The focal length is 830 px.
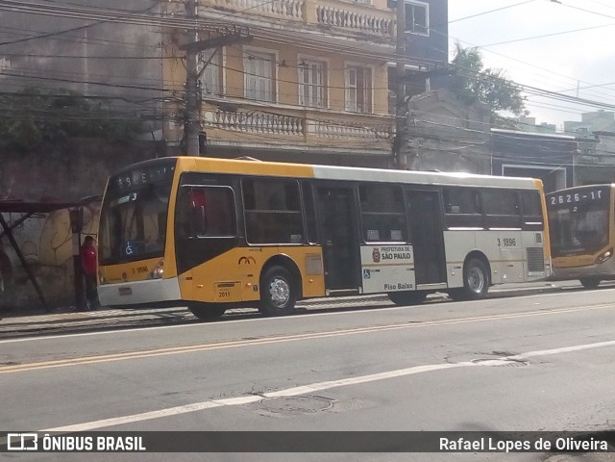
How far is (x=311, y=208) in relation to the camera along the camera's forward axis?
17.4 meters

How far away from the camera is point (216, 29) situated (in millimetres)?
20422

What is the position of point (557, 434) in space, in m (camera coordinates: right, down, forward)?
(2.18, 1.77, 7.28)

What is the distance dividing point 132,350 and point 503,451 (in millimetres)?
6015

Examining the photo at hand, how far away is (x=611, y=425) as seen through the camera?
757cm

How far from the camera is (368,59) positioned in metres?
26.9

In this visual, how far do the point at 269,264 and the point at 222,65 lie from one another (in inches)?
345

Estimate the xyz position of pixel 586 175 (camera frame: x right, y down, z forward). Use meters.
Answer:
(12.70, -2.51, 37.97)

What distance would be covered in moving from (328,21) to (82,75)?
24.8 ft

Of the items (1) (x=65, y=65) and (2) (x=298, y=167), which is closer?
(2) (x=298, y=167)

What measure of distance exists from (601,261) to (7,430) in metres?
21.2

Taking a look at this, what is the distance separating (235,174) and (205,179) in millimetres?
790

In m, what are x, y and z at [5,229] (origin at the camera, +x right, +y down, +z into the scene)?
(-7.02, -0.03, 19.39)

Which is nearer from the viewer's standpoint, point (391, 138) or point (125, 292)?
point (125, 292)

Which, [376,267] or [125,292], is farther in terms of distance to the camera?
[376,267]

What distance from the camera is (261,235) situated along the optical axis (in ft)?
53.9

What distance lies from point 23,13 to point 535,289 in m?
18.0

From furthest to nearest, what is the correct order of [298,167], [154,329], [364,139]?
[364,139]
[298,167]
[154,329]

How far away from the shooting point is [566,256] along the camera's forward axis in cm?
2561

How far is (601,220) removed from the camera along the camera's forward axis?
83.4ft

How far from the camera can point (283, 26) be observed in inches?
947

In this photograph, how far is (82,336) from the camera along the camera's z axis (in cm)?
1351

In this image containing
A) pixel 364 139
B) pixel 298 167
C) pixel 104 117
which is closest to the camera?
pixel 298 167
